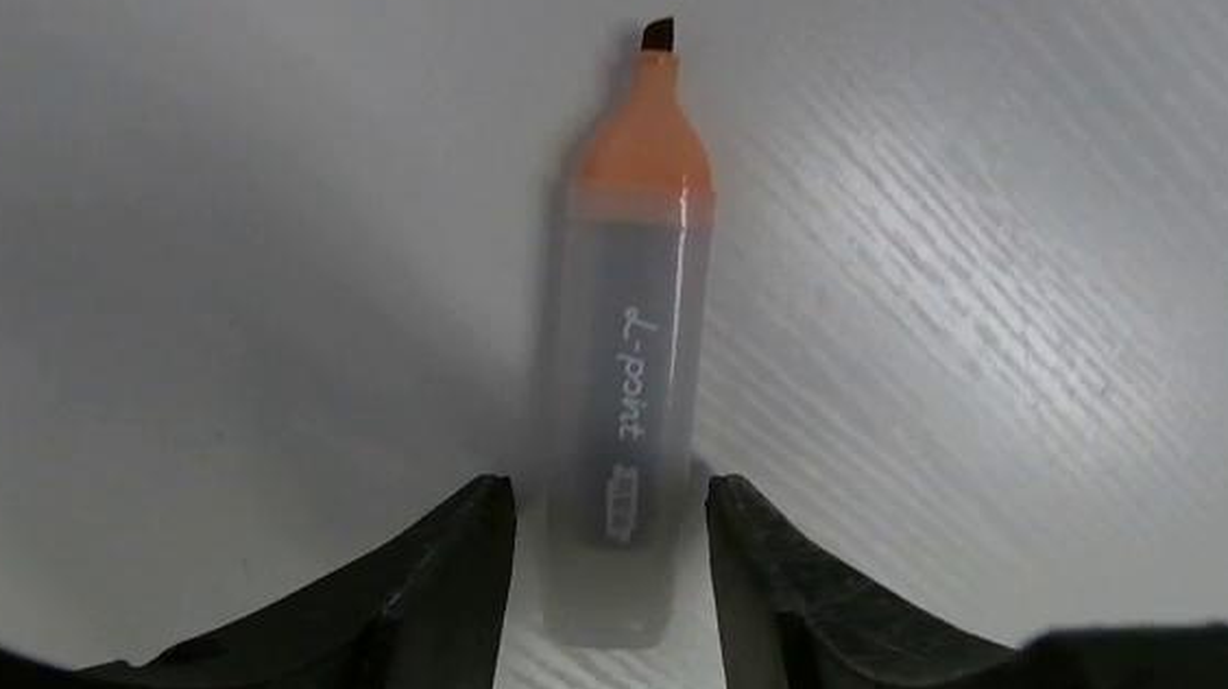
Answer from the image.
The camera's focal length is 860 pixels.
Estimate the highlighter near (637,232)'s real width, not how big it looks in the image. Measure in meters.
Answer:
0.023
Give the true size of the highlighter near (637,232) along its longest axis. Measure in meters.
Answer:
0.104
